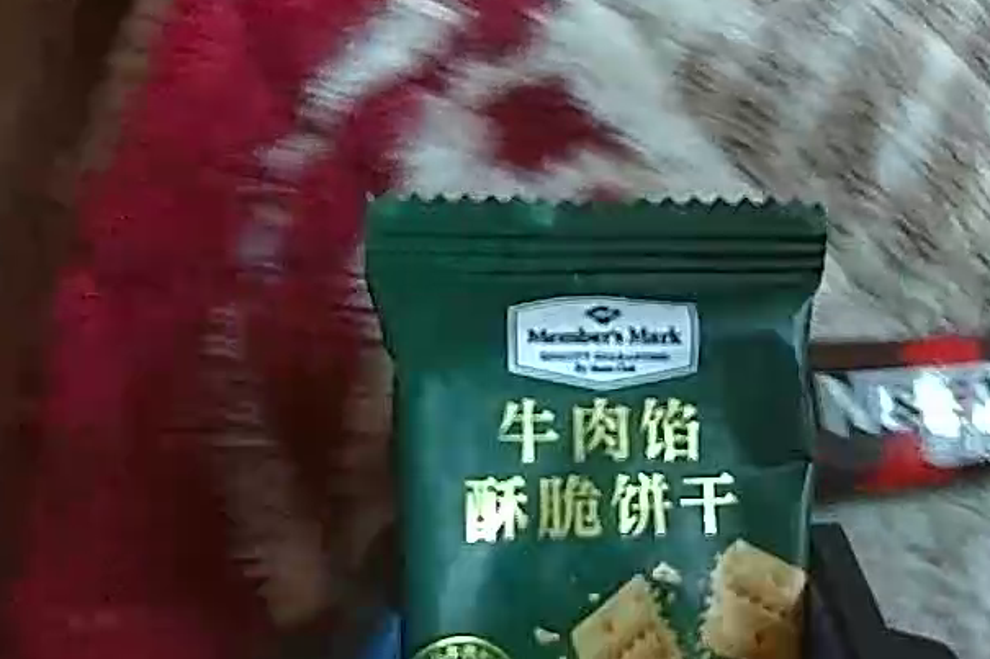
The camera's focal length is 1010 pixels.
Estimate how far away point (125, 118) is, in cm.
17.0
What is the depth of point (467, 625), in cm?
10.0
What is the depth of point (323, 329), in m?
0.145
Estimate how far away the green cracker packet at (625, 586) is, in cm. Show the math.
Real size ~ 4.4 cm
Opposite edges: (395, 599), (805, 576)
Size in pixels = sqrt((805 - 395)**2 + (599 - 576)**2) = 411 px
Depth = focal length * real size / size in pixels = 1010 * 4.4 / 411 = 10.8 cm
